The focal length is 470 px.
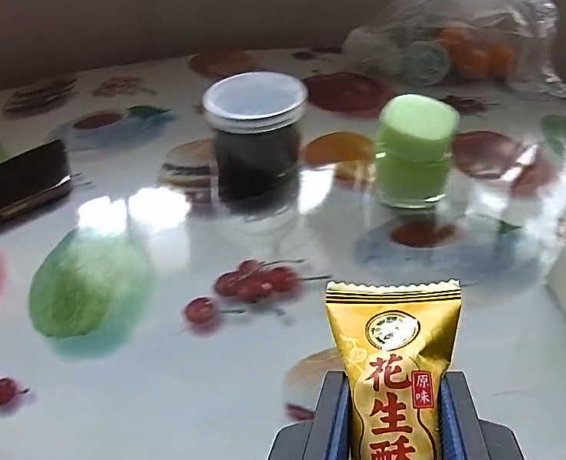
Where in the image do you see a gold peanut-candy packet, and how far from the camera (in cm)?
[394, 367], 10.9 cm

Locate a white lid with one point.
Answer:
(254, 97)

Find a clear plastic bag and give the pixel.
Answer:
(470, 7)

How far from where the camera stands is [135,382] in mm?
233

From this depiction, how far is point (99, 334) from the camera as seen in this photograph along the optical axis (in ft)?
0.835

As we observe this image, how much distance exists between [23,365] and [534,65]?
48.4 cm

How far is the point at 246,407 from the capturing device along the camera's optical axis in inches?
8.73

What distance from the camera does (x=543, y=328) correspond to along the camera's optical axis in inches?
9.59

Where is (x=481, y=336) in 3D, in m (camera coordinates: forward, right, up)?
(0.244, 0.111, -0.060)

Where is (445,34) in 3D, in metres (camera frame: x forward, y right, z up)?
(0.424, 0.153, 0.200)

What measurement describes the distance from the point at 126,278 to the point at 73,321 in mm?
44

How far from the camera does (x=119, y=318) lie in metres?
0.262

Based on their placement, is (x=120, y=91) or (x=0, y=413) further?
(x=120, y=91)

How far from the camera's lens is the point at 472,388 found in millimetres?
221

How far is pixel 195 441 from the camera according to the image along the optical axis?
0.210 m

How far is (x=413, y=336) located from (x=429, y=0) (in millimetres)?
389

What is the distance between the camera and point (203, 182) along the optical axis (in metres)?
0.345

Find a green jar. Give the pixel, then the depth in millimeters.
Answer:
(417, 152), 287 millimeters

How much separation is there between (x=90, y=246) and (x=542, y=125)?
412 mm

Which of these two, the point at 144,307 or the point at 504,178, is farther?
the point at 504,178

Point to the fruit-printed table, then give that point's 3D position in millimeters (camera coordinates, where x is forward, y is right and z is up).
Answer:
(125, 351), at (246, -90, -64)

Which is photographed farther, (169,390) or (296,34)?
(296,34)
